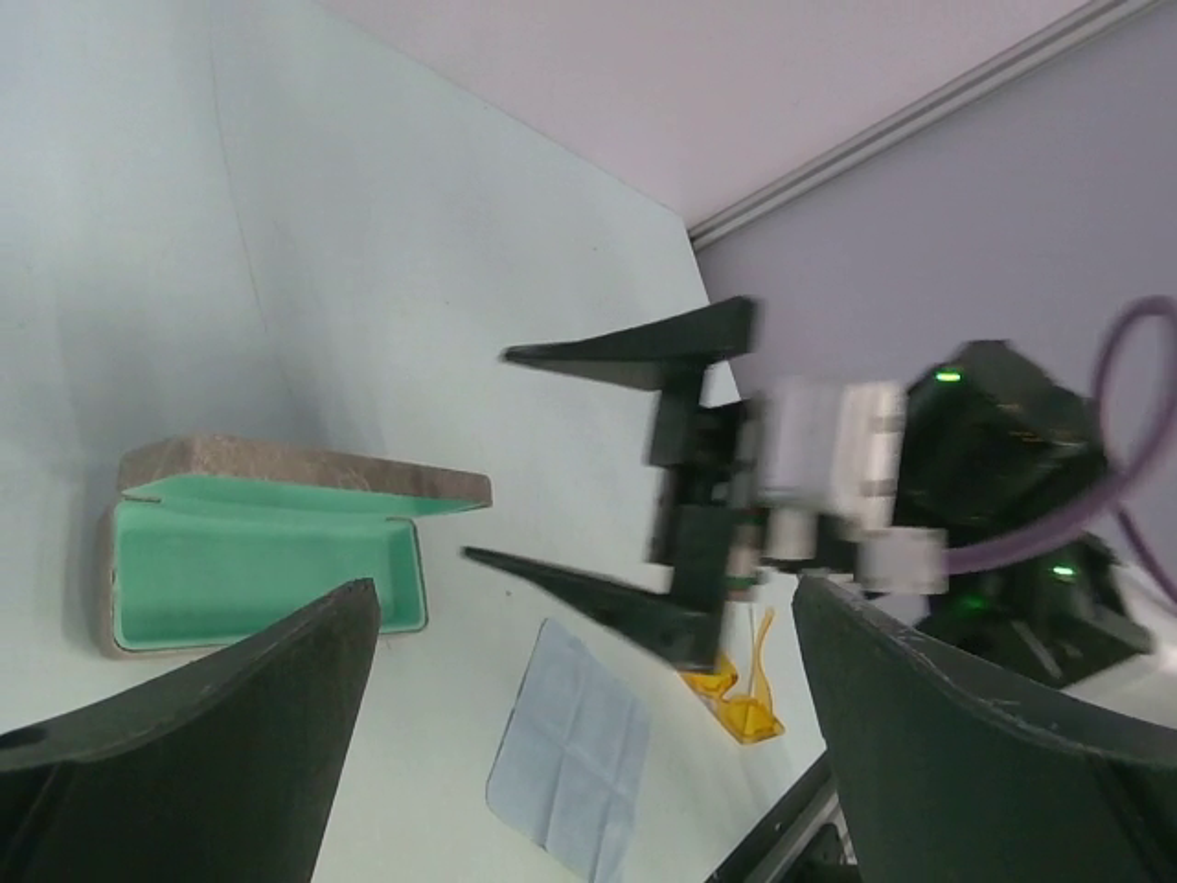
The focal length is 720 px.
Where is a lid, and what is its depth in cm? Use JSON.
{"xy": [190, 468], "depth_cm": 26.6}
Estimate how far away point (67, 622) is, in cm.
27.5
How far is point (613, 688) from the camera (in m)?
0.528
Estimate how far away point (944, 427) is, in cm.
27.3
